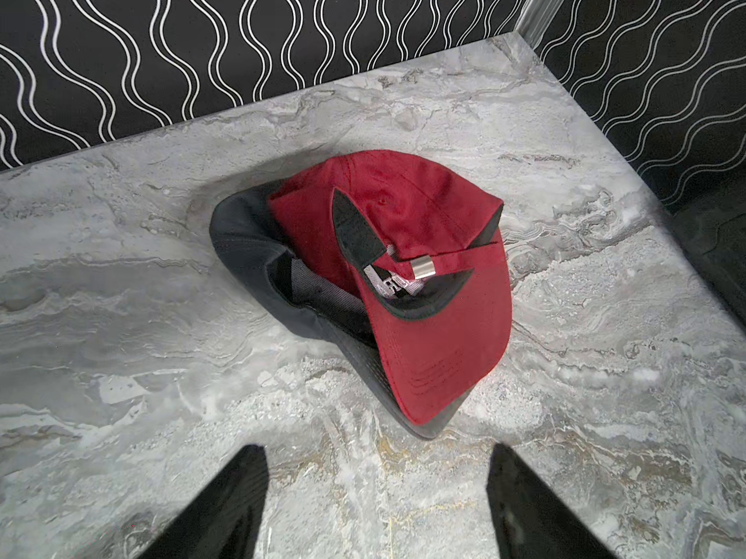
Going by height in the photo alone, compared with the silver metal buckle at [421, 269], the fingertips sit lower.
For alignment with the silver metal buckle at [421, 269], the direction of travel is right.
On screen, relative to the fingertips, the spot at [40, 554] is lower.
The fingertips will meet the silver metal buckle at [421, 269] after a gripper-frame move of 0.040 m right, 0.044 m down and 0.216 m forward.
